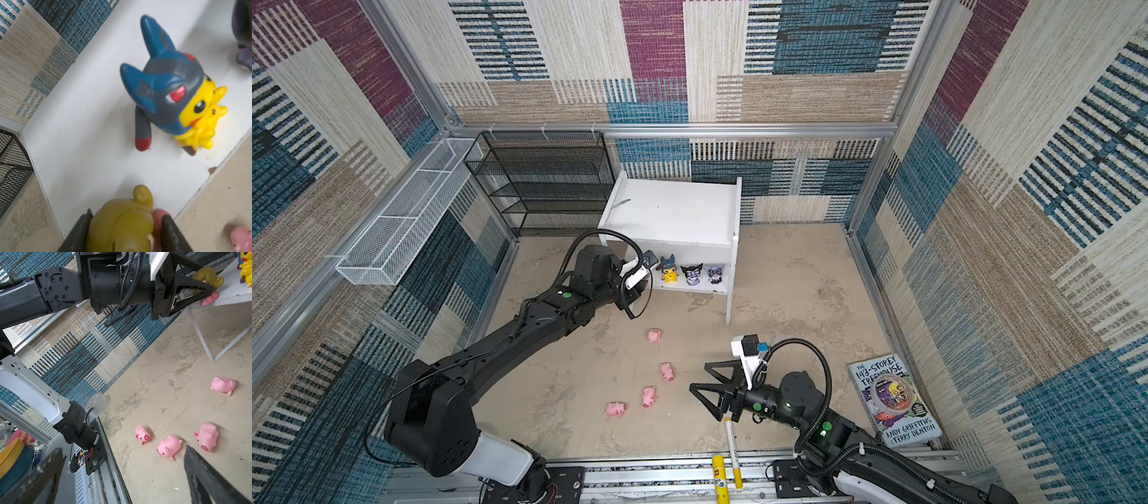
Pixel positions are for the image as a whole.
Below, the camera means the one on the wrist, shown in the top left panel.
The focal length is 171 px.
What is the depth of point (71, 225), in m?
0.139
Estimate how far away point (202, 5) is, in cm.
15.0
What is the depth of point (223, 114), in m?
0.109
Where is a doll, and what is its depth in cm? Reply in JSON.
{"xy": [122, 243], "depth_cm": 7.0}
